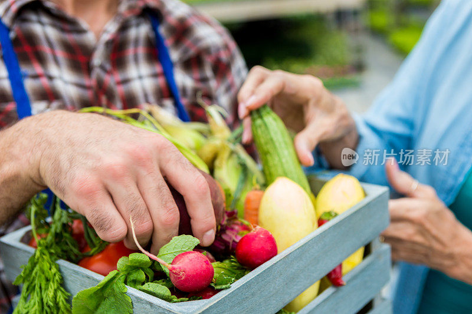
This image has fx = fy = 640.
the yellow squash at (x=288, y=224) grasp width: 0.061m
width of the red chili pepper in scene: 0.022m
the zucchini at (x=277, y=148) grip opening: 0.047m
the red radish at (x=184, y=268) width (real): 0.038m
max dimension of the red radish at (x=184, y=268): 0.085m
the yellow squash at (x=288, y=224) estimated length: 0.148m
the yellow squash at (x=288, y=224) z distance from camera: 0.716m
